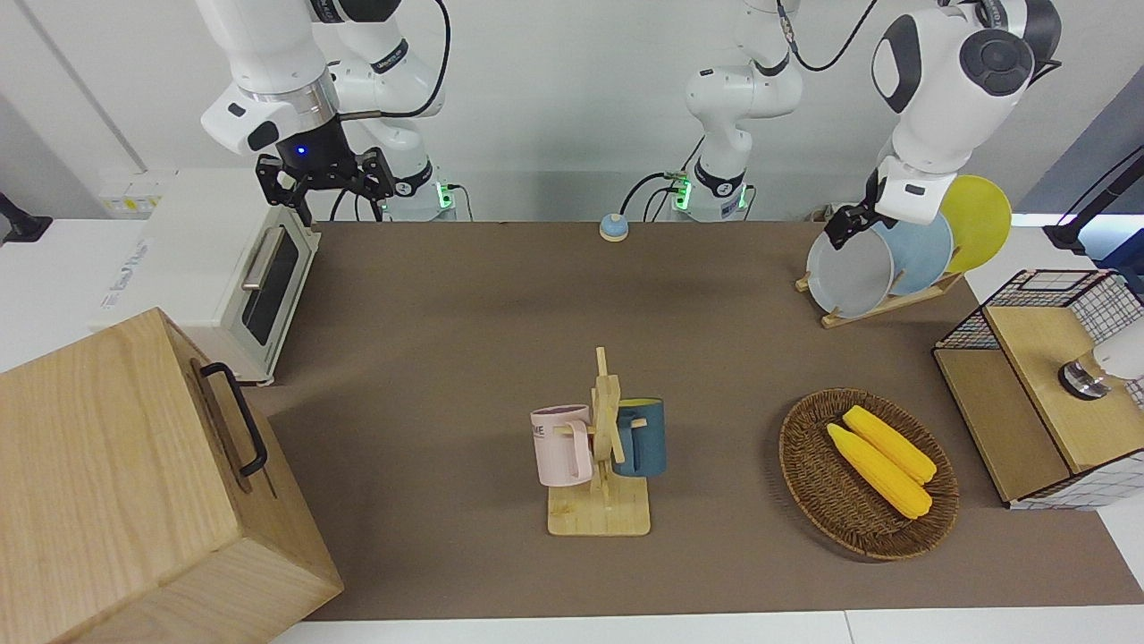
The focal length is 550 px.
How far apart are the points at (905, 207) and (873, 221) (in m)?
0.123
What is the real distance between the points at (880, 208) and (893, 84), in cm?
14.1
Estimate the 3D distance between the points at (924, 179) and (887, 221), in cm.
21.4
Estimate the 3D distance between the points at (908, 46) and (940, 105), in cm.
8.5
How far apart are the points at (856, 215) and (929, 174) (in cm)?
12.2
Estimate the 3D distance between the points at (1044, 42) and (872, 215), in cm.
25.0
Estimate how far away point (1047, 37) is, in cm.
59.0
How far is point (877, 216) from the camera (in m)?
0.773
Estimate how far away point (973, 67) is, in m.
0.539
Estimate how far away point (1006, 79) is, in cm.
53.5
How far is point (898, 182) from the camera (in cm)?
66.3
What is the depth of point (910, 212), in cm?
65.7
